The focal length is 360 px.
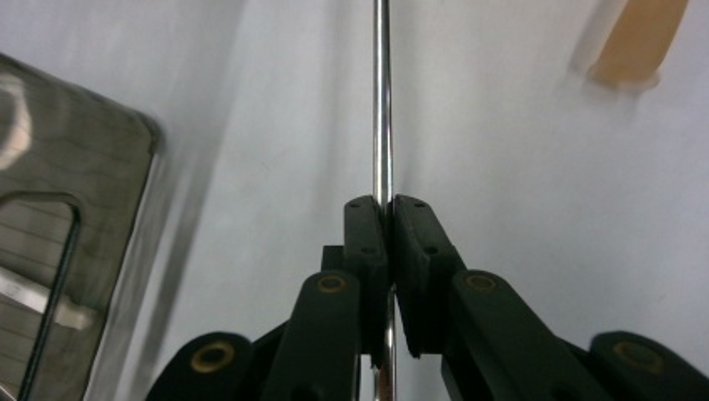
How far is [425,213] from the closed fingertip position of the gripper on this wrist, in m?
0.02

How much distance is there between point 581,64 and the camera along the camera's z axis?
5.36 inches

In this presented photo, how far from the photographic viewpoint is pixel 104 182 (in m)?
0.12

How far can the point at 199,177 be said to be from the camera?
0.482ft

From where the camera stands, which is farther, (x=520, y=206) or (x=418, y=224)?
(x=520, y=206)

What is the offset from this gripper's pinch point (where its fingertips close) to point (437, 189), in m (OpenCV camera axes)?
(0.022, -0.012, 0.026)

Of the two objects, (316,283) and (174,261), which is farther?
(174,261)

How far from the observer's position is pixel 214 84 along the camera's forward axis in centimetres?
14.7

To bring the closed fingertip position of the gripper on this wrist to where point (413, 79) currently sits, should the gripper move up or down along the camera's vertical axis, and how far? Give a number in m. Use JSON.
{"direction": "up", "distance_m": 0.055}

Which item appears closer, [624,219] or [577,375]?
[577,375]

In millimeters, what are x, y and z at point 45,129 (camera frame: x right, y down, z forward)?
(-83, -19, 96)

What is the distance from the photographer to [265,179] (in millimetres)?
145

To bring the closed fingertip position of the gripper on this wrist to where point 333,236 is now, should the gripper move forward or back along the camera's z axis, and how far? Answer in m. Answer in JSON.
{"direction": "forward", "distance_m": 0.029}

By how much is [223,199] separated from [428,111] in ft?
0.29

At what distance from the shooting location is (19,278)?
0.14 meters

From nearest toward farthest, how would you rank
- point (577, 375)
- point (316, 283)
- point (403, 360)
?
1. point (577, 375)
2. point (316, 283)
3. point (403, 360)

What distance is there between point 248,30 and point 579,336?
0.575 feet

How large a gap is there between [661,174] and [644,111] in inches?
0.96

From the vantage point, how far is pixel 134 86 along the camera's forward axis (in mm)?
149

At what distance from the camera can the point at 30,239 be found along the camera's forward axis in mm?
148

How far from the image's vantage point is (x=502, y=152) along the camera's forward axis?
0.453 feet

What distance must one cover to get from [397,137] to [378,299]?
8.0cm

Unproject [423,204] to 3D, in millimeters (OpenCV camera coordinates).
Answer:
(19, 1, 99)

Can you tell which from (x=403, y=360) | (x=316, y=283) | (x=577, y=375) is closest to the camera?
(x=577, y=375)

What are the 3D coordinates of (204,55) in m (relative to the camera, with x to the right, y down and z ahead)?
(-0.061, -0.059, 0.148)

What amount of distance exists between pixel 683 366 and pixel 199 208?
14.7 centimetres

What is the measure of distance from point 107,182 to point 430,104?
0.12m
